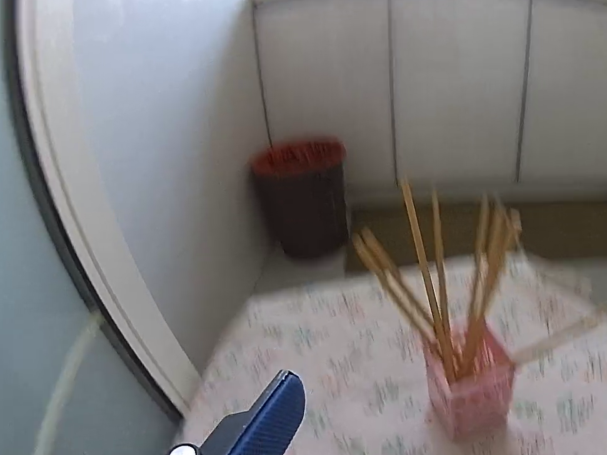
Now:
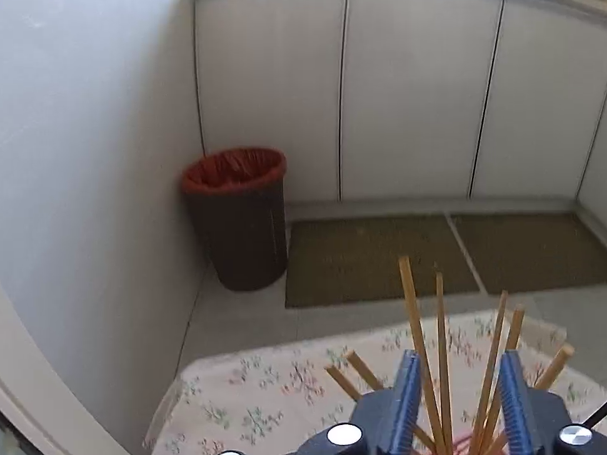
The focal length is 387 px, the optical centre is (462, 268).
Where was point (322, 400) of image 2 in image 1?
[363, 321]
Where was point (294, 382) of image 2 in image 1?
[341, 308]
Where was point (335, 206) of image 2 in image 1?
[393, 191]
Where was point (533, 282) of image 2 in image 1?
[574, 257]
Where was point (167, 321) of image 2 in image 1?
[236, 284]
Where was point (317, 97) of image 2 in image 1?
[372, 94]
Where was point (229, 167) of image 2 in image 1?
[293, 153]
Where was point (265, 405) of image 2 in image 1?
[315, 325]
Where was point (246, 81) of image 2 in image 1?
[307, 82]
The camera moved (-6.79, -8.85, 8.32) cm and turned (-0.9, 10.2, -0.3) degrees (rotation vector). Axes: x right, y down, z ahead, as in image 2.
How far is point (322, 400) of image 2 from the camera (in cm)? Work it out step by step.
Same point in image 1: (363, 321)
Lens distortion: too large to triangulate
Depth ≈ 40.4 cm
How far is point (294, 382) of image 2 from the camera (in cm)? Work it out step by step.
Same point in image 1: (341, 308)
Lens distortion: too large to triangulate
Depth ≈ 41.3 cm
